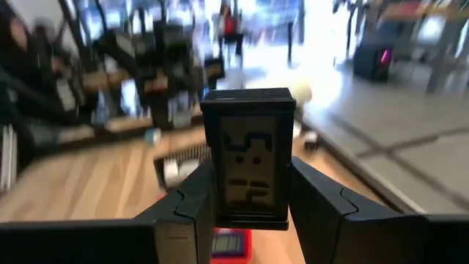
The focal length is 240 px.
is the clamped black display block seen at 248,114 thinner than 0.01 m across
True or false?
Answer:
False.
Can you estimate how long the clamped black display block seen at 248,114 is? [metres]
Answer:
0.060
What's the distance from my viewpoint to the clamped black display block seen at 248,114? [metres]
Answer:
0.088
